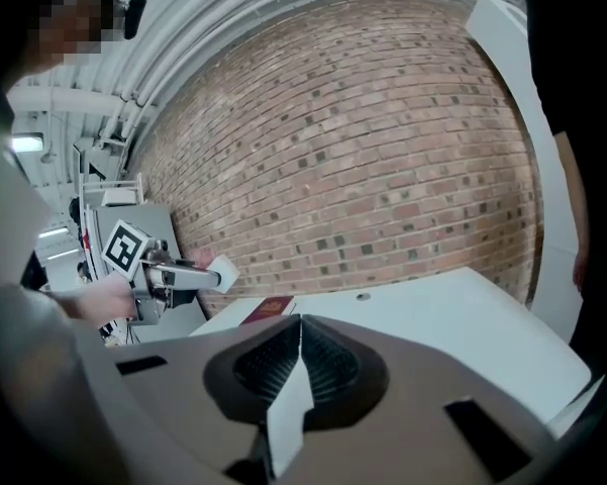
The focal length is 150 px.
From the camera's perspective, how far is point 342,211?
1.927 ft

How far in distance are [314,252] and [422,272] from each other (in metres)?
0.471

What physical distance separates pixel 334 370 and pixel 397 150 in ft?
2.199

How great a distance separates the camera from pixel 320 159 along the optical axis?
0.565 metres

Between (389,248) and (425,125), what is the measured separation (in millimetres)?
517

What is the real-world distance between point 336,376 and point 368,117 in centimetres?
73.0

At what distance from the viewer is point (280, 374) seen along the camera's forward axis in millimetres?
82

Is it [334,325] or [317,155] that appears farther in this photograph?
[317,155]

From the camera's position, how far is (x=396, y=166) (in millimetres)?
484

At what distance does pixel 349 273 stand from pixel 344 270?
0.026 metres

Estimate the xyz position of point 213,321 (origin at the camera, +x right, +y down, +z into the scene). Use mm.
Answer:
(-451, 400, 653)

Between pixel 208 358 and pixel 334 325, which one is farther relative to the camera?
pixel 334 325

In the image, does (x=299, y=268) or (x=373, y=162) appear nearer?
(x=373, y=162)

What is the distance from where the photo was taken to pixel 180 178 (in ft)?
2.823

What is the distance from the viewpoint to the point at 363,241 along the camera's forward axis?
0.587 metres

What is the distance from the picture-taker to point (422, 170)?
0.455 m

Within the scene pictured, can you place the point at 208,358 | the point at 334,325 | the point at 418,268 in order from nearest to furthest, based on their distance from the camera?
the point at 208,358 → the point at 334,325 → the point at 418,268

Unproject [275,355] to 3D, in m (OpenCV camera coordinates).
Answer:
(-0.017, 0.067, 0.079)

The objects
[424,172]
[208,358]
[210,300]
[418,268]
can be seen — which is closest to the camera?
[208,358]

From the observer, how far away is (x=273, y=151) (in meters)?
0.617

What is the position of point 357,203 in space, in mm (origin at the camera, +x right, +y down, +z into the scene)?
(208, -151, 563)

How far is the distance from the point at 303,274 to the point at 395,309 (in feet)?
1.350

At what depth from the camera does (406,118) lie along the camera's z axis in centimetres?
42.3
